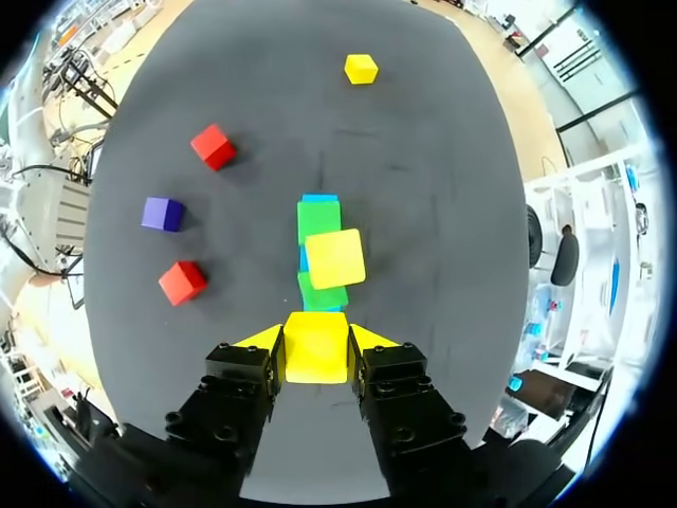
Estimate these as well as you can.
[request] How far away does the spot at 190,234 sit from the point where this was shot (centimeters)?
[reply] The camera is 19.7 cm from the spot at 190,234.
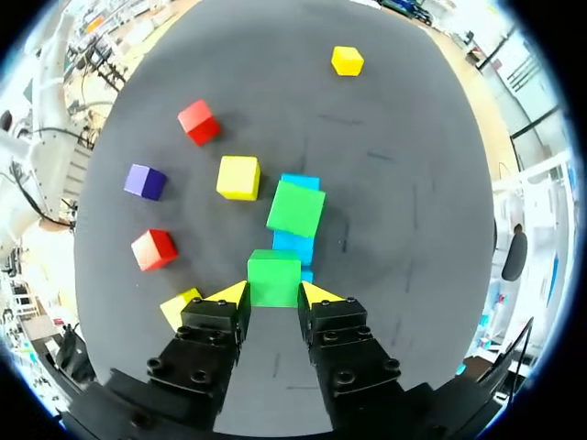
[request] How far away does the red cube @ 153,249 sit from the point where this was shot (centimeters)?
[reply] The camera is 14.1 cm from the red cube @ 153,249.
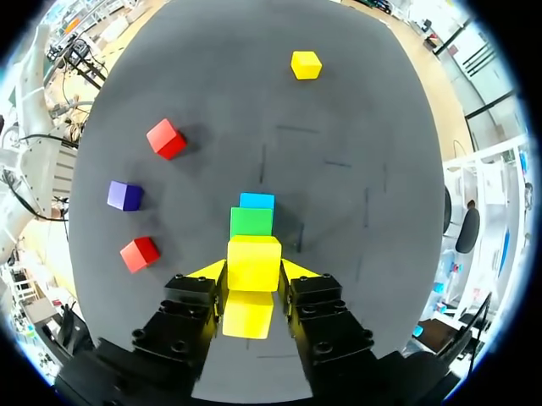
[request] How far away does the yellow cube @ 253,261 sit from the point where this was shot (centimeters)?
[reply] The camera is 9.4 cm from the yellow cube @ 253,261.
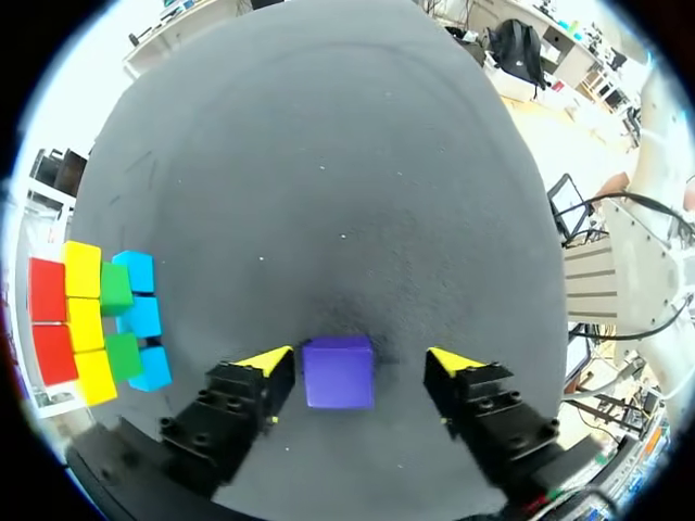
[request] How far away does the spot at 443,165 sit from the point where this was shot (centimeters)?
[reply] The camera is 13.4 cm from the spot at 443,165.
